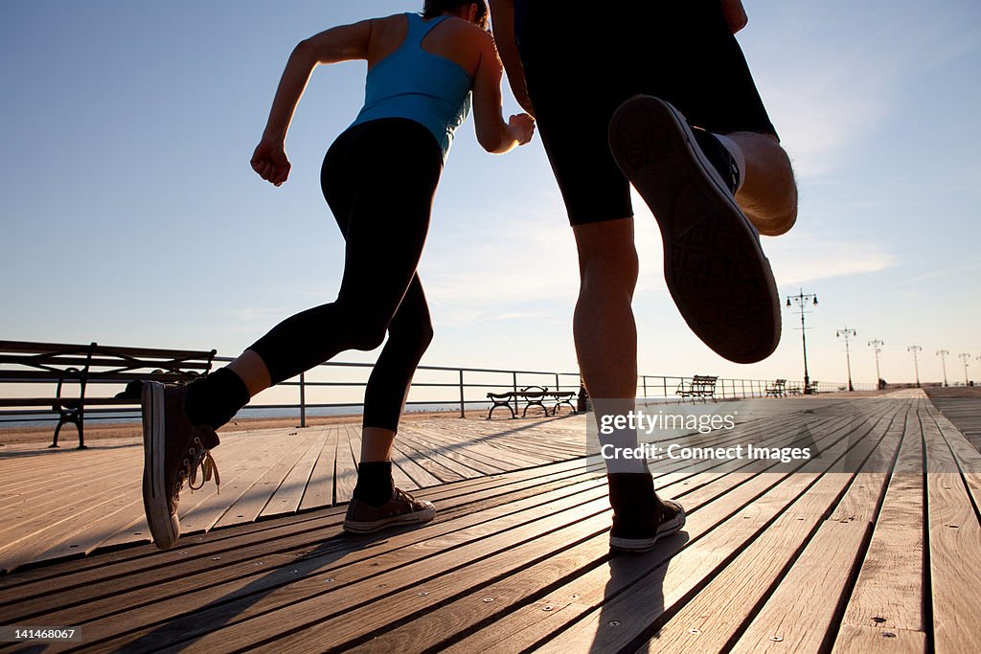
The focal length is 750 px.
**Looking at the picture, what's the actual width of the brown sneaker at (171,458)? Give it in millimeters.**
94 mm

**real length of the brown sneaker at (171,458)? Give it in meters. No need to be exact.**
0.22 m

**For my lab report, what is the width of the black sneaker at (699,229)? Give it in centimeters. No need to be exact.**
10 cm

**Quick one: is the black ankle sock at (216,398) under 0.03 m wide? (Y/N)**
N

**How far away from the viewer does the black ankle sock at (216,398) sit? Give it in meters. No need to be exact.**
1.05 m

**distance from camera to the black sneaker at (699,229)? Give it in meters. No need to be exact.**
0.84 m

